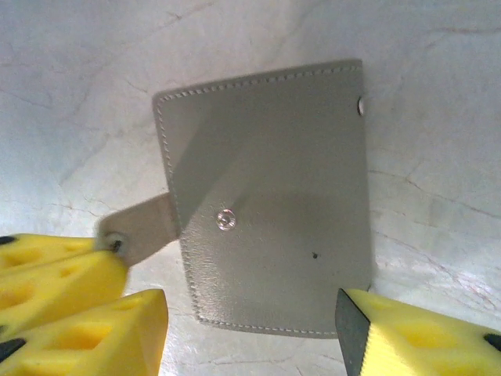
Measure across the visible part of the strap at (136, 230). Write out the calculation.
Real span ≈ 2.1 cm
Endpoints: (127, 208), (147, 257)
Span in pixels = √((147 - 127)² + (257 - 208)²) = 53 px
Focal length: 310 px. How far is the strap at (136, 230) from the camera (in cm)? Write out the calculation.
Distance = focal length × real span / span in pixels = 310 × 2.1 / 53 = 12.3 cm
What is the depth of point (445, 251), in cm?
11.5
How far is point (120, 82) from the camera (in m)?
0.166
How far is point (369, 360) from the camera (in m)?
0.069
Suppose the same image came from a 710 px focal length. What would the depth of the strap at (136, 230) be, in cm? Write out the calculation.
Distance = focal length × real span / span in pixels = 710 × 2.1 / 53 = 28.1 cm
